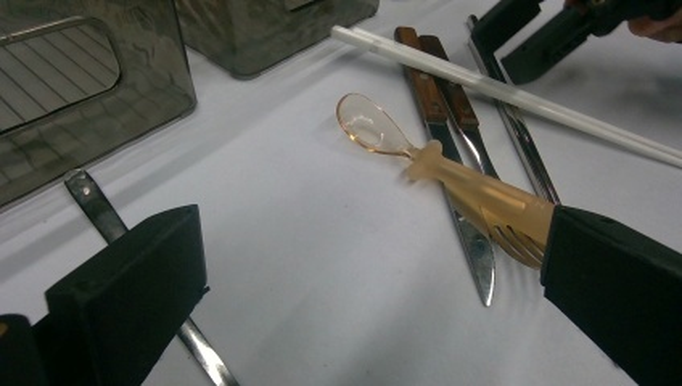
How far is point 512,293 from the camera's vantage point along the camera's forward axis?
0.492 ft

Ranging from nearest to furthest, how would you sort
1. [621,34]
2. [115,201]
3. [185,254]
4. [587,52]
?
1. [185,254]
2. [115,201]
3. [587,52]
4. [621,34]

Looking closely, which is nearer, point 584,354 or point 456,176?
point 584,354

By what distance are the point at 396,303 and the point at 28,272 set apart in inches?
5.58

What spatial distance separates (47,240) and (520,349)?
19.3cm

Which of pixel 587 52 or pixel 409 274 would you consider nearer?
pixel 409 274

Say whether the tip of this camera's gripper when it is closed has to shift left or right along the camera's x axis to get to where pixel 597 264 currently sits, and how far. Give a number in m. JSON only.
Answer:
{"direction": "right", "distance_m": 0.042}

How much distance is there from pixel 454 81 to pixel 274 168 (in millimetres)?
131

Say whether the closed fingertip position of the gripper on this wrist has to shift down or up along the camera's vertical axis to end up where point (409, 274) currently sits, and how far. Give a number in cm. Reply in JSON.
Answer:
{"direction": "down", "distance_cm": 2.7}

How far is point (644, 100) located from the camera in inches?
10.29

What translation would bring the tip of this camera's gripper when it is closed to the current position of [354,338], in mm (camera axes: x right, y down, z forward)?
(-4, 47, 17)

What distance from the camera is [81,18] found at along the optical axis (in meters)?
0.13

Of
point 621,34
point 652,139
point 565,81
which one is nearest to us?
point 652,139

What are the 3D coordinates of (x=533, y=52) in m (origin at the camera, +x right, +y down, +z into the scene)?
(0.102, -0.075, 0.184)

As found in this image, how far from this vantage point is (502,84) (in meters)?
0.23

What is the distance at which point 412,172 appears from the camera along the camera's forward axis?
18.2cm

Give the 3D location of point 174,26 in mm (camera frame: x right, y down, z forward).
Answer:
(-76, -76, 157)

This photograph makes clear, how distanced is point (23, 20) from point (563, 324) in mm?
229

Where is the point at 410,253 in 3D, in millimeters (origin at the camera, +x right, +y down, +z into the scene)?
(31, 27, 156)

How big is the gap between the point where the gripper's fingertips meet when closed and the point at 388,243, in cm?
4.8

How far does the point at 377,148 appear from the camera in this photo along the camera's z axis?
19.1 centimetres

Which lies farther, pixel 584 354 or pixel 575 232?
pixel 584 354

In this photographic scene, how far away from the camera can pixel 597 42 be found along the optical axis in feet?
1.02

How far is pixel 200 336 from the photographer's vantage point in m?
0.12

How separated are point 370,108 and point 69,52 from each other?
180 millimetres

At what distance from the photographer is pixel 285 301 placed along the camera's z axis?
136 millimetres

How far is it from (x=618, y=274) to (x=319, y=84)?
0.625 feet
